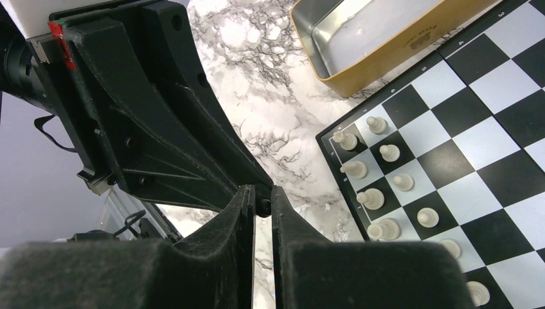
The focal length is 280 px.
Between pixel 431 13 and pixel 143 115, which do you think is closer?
pixel 143 115

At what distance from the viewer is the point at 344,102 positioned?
31.7 centimetres

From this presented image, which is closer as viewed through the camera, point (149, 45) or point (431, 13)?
point (149, 45)

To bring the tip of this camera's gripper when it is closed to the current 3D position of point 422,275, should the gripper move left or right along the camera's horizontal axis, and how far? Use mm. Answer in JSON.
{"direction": "right", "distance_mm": 22}

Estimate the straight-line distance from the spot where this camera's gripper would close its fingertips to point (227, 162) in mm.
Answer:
32

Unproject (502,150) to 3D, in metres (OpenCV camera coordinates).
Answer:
(0.172, -0.004, 0.208)

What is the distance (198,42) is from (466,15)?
17.46 inches

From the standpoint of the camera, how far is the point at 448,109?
9.24 inches

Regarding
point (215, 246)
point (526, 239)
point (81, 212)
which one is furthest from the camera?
point (81, 212)

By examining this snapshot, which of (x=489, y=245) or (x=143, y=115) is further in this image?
(x=489, y=245)

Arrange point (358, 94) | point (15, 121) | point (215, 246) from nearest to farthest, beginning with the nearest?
1. point (215, 246)
2. point (358, 94)
3. point (15, 121)

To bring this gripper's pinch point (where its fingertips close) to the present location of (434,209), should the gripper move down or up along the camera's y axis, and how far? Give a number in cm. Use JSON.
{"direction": "down", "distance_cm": 2.5}

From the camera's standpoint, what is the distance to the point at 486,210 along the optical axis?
0.683 ft

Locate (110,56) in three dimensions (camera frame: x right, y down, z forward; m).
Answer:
(-0.069, -0.042, 0.117)

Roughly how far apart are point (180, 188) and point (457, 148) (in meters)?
0.217

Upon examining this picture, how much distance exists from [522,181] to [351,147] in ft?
0.436

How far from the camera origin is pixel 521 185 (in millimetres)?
198

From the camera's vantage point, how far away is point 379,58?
0.855 feet

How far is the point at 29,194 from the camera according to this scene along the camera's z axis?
1.875ft

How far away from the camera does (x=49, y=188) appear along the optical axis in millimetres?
592

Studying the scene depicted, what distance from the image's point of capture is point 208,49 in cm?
51.1

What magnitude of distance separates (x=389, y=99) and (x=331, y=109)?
0.073 m

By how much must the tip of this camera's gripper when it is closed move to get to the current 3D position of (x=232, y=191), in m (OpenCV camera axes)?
(-0.017, 0.001, 0.005)

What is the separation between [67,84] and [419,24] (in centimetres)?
25.7

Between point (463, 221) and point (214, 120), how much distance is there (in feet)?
0.668

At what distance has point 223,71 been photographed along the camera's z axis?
471 mm

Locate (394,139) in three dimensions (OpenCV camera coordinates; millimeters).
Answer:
(112, -16, 260)
